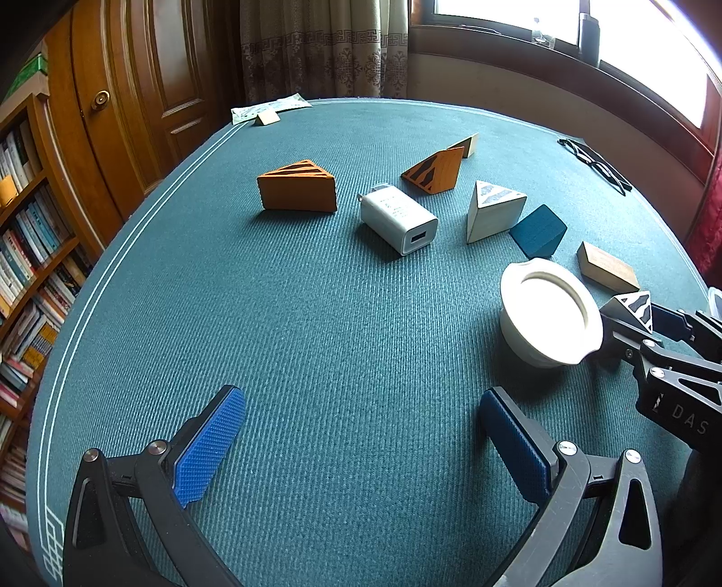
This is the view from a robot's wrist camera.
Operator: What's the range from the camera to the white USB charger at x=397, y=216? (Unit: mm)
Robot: It's roughly 154 mm from the lens.
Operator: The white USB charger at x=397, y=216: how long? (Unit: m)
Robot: About 0.050 m.
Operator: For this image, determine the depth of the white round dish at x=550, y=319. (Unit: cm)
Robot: It's roughly 11.4 cm from the lens.
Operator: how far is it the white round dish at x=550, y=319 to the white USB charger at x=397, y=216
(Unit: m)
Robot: Around 0.101 m, point to point.
